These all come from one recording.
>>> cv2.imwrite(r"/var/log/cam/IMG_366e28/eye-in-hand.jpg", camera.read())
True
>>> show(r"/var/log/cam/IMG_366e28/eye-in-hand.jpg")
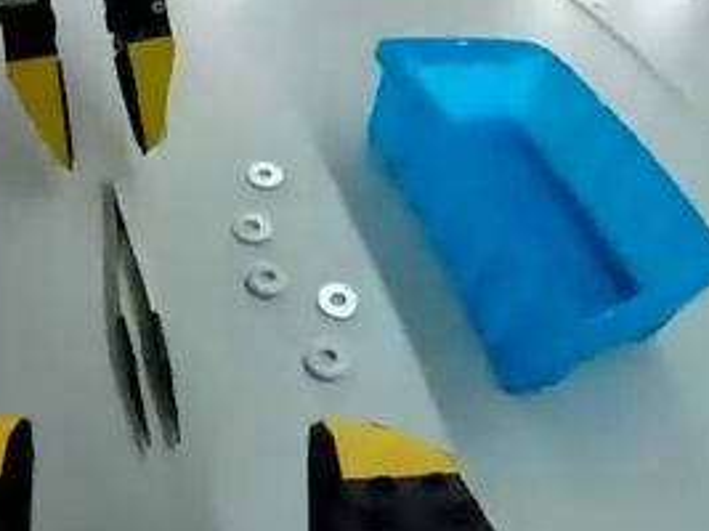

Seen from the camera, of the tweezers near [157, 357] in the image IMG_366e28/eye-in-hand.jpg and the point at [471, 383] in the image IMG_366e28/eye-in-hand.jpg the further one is the point at [471, 383] in the image IMG_366e28/eye-in-hand.jpg.
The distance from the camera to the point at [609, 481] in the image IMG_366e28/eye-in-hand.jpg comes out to 0.199 m.
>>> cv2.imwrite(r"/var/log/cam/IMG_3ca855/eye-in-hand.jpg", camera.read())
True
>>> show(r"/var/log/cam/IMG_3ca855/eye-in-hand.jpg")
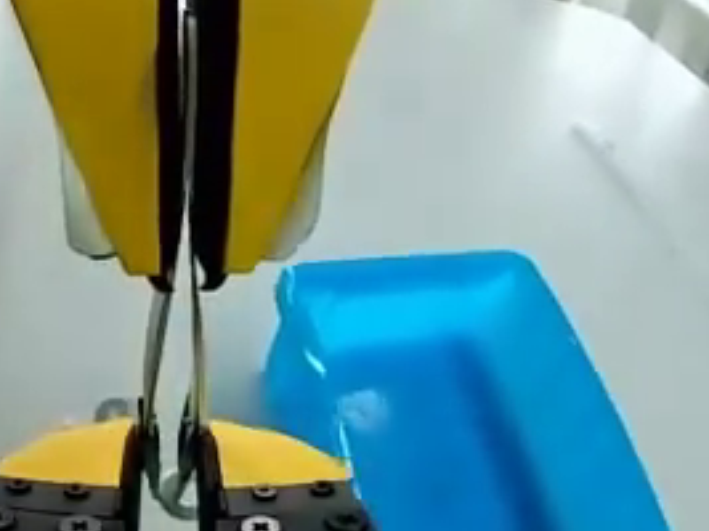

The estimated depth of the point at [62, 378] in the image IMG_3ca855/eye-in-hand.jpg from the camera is 0.194 m.
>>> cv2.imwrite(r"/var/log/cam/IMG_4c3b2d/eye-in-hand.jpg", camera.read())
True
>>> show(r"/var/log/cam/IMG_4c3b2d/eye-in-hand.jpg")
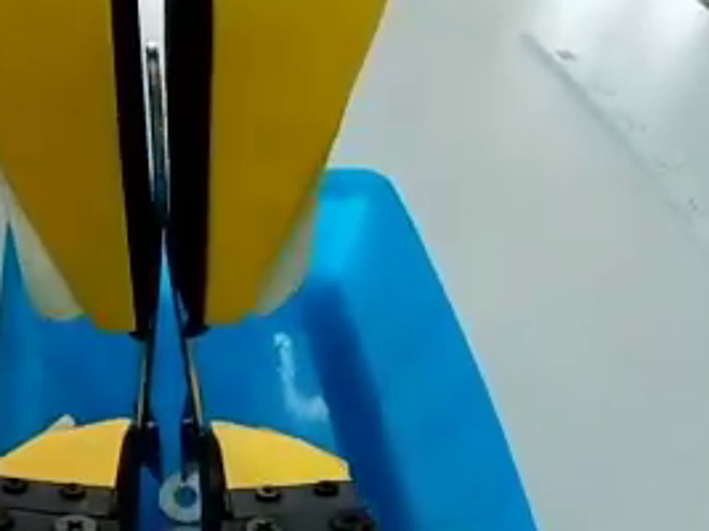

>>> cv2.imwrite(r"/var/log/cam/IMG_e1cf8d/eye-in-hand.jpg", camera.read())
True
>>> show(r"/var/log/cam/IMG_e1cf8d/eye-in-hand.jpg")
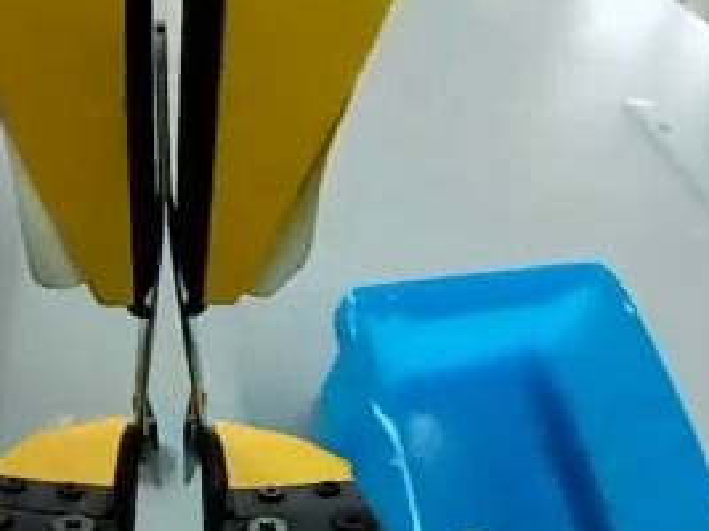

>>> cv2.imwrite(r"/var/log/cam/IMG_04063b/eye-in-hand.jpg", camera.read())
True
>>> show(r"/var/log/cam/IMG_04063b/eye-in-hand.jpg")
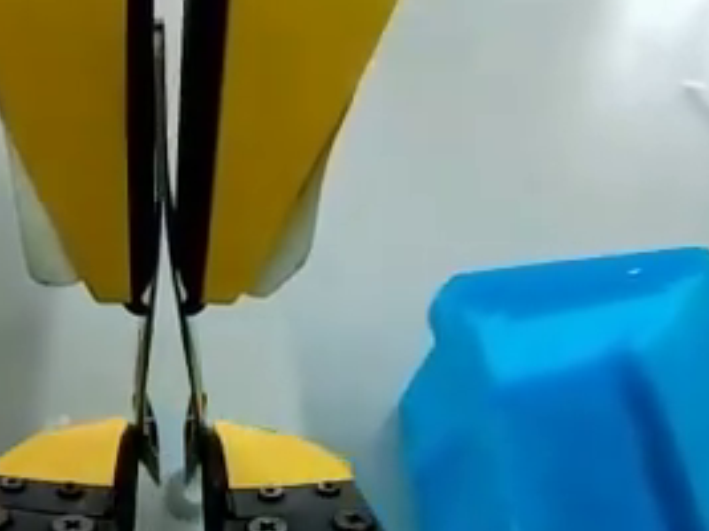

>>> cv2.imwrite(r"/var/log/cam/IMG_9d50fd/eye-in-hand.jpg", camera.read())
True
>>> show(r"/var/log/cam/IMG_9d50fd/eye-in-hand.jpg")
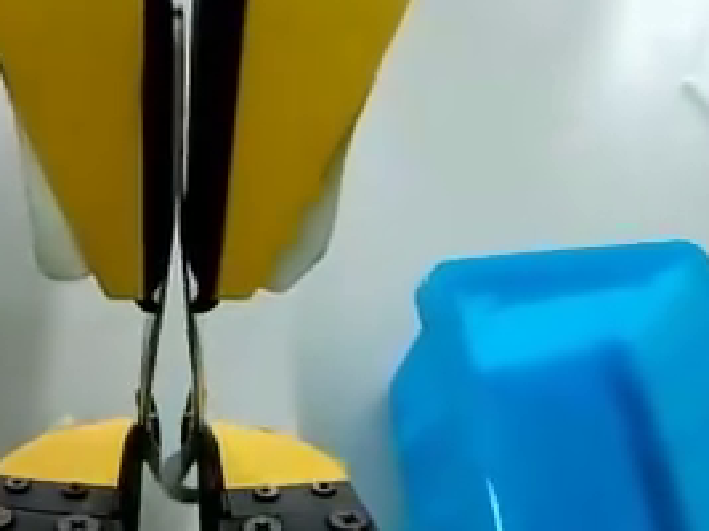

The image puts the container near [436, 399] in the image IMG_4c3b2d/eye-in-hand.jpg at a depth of 0.159 m.
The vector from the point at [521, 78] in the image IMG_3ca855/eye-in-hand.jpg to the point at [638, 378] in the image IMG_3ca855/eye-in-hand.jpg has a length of 0.362 m.
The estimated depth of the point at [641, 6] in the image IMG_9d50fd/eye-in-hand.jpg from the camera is 0.527 m.
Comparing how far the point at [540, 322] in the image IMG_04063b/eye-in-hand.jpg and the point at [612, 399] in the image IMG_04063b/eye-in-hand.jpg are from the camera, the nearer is the point at [540, 322] in the image IMG_04063b/eye-in-hand.jpg.
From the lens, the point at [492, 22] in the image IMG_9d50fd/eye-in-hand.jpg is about 0.388 m away.
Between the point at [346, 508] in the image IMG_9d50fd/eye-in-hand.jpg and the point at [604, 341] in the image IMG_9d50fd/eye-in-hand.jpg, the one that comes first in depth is the point at [346, 508] in the image IMG_9d50fd/eye-in-hand.jpg.
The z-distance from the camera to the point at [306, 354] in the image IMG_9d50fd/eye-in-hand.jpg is 0.182 m.
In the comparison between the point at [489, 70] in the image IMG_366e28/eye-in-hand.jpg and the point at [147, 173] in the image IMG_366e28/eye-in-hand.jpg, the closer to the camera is the point at [147, 173] in the image IMG_366e28/eye-in-hand.jpg.
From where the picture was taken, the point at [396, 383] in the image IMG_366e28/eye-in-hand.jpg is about 0.204 m away.
